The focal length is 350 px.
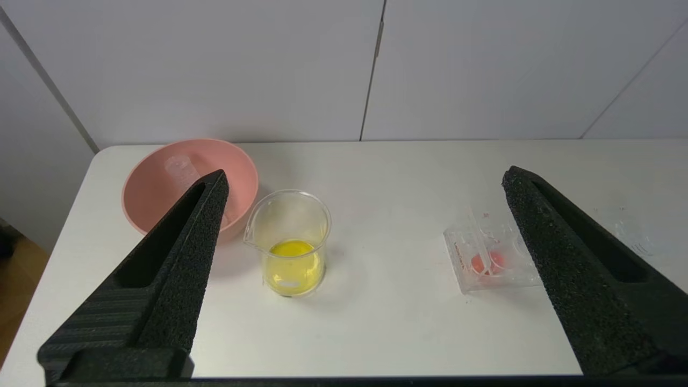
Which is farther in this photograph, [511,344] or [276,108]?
[276,108]

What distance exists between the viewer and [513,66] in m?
0.468

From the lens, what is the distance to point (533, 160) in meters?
0.574

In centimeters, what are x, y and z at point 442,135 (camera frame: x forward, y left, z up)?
(56.5, -16.6, 9.0)

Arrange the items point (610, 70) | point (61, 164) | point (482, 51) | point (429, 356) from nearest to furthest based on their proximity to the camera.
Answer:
1. point (429, 356)
2. point (482, 51)
3. point (610, 70)
4. point (61, 164)

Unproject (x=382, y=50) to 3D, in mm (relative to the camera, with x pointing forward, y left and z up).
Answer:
(431, -52, 175)

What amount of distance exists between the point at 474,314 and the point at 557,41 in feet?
1.185

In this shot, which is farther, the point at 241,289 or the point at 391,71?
the point at 391,71

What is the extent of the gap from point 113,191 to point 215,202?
459 millimetres

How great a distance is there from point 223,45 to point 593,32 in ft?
1.509

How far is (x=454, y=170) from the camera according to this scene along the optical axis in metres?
0.549

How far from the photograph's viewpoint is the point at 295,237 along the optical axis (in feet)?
1.414

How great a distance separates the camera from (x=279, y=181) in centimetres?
50.9

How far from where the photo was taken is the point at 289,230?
0.419 meters

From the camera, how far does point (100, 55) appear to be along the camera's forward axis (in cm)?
39.9

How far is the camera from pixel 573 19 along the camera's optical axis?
42.0 cm

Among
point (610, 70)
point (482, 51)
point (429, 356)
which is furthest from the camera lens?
point (610, 70)

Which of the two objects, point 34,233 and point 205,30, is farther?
point 34,233

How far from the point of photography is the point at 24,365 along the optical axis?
34.8cm

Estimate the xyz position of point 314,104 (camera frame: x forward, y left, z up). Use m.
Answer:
(0.490, 0.037, 0.123)

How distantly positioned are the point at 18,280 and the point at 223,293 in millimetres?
1156

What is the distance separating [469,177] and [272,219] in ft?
1.060

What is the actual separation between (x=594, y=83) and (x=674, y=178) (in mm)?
240
